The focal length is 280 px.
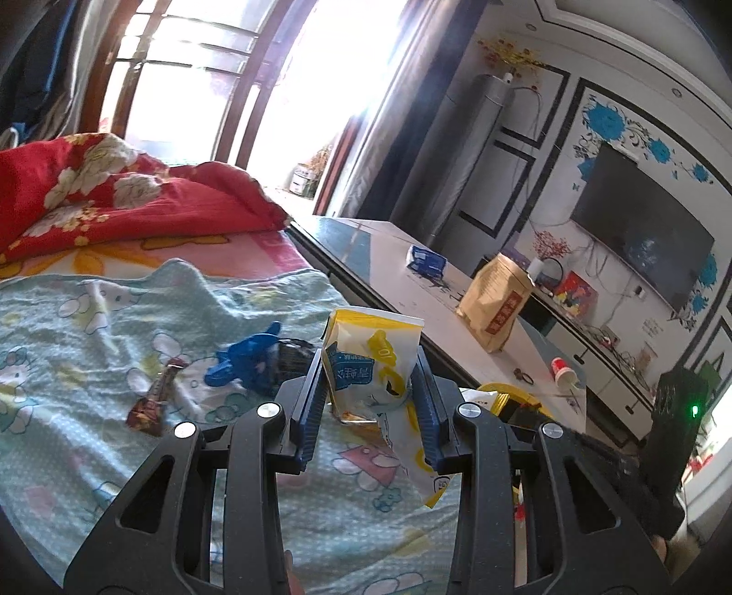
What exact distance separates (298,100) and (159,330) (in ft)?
7.84

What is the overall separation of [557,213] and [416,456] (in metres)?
2.40

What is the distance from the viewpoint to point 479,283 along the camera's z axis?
829 mm

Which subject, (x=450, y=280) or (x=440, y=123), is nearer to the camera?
(x=450, y=280)

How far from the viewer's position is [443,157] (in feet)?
6.69

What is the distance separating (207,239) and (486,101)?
2252 mm

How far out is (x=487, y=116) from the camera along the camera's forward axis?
1.76 meters

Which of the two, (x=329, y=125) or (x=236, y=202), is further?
(x=329, y=125)

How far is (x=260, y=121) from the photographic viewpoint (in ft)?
4.42

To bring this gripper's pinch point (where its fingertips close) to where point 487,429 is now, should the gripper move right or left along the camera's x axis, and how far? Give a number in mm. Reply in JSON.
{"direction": "right", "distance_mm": 35}

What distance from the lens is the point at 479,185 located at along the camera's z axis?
223.8 cm

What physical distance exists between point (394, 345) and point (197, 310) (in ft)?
0.88

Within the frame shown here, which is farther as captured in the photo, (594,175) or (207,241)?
(594,175)

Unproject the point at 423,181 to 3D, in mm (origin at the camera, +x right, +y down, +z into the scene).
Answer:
(466, -898, 2146)

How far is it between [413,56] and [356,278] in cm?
161.7

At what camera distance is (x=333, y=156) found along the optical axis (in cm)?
190.1

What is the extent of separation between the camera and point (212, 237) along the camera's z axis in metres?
0.44

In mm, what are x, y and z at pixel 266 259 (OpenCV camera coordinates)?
(-169, -55, 457)

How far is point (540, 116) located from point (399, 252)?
2008 mm

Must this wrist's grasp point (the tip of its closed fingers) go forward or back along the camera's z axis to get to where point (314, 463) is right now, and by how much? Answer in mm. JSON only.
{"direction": "forward", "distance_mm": 74}

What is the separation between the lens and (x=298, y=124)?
2139 millimetres

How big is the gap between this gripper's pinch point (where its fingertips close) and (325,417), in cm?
15.3

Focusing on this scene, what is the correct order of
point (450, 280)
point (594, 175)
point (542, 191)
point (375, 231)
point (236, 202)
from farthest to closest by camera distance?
point (542, 191) > point (594, 175) > point (375, 231) > point (450, 280) > point (236, 202)

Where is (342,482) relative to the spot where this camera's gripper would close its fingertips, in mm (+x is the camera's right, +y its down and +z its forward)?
(-20, 126, 68)

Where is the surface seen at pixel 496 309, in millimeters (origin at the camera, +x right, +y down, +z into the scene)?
(372, 51, 745)

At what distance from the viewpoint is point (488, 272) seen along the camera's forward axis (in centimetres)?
80.9

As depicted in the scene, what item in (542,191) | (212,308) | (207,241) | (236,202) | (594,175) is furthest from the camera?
(542,191)
